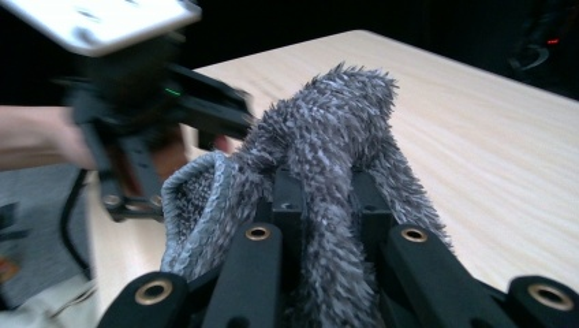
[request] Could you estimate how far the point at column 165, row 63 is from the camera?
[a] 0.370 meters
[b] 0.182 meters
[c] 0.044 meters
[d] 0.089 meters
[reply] [b]
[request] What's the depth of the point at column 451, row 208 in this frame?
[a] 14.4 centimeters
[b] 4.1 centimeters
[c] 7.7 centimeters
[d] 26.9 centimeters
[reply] [d]
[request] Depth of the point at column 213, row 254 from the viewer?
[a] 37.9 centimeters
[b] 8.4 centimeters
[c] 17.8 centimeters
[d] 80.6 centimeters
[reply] [b]
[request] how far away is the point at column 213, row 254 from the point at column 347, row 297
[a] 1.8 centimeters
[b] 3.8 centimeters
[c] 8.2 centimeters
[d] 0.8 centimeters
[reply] [b]
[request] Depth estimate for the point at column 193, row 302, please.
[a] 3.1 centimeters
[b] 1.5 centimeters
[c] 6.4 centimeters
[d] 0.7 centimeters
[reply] [c]
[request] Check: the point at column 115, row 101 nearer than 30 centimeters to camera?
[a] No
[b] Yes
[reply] [b]
